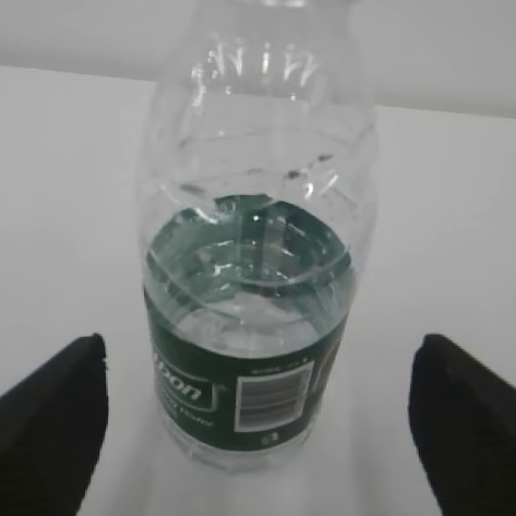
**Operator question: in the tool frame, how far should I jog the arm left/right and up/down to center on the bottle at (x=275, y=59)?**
right 1.8 cm / up 3.6 cm

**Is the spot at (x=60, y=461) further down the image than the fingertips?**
yes

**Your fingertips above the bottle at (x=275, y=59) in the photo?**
no

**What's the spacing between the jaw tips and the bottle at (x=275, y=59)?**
28.3 cm

